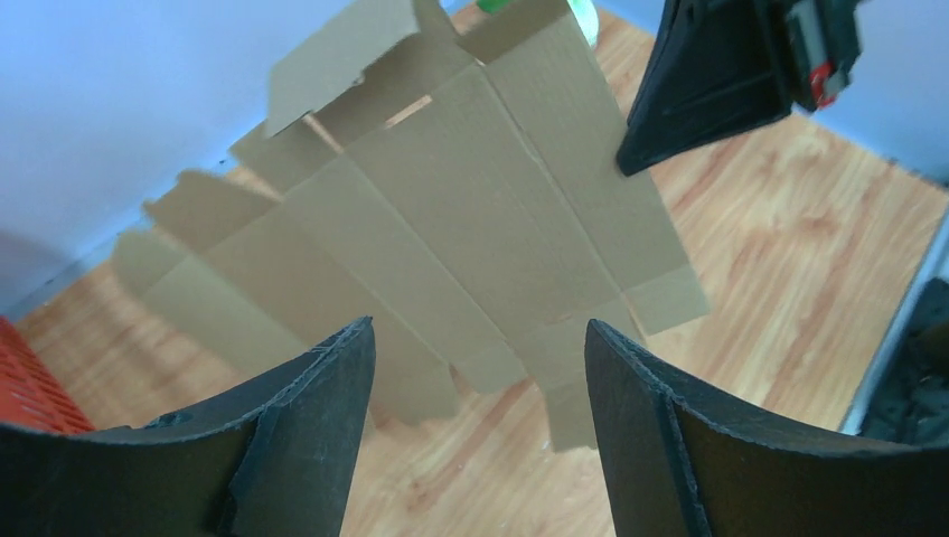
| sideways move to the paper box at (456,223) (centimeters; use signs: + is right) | -1.5 |
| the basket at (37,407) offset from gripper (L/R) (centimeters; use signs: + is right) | -34.6 |
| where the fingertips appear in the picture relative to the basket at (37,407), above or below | above |
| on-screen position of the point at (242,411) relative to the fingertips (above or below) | below |
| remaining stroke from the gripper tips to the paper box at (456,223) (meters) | 0.117 |
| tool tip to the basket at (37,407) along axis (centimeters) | 7.1 |
